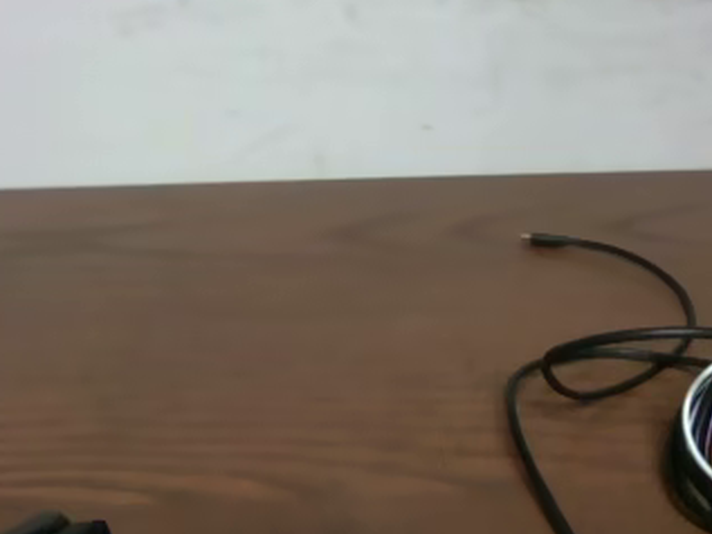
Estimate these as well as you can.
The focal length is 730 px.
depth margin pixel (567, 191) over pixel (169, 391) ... 17.4 centimeters
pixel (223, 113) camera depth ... 59.3 centimeters
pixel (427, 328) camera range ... 42.1 centimeters
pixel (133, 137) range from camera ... 61.0 centimeters
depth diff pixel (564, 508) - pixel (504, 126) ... -27.7 centimeters
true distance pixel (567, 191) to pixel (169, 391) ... 34.0 centimeters
